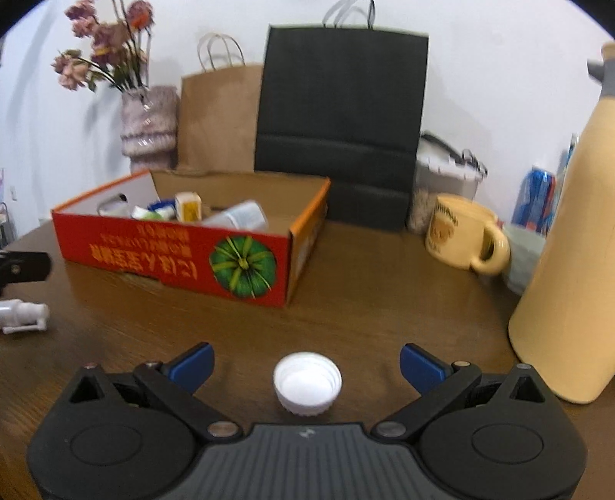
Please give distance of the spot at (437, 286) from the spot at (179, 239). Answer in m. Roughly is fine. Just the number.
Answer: 0.27
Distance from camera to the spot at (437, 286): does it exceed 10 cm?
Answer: Yes
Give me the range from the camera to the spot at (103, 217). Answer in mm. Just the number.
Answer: 230
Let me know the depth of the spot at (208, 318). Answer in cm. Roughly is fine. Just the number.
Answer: 23
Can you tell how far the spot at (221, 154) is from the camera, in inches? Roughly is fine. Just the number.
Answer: 19
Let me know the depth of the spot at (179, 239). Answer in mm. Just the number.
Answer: 227
